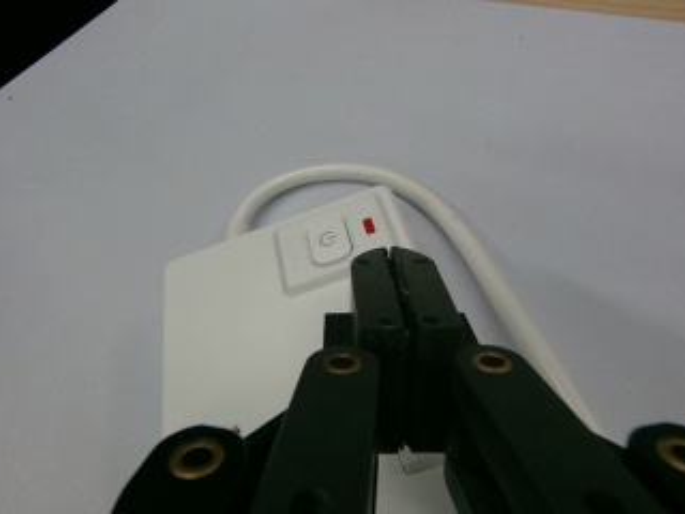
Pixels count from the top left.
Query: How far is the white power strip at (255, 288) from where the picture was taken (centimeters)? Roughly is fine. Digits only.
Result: 15
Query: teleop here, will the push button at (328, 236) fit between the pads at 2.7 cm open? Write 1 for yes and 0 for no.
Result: 1
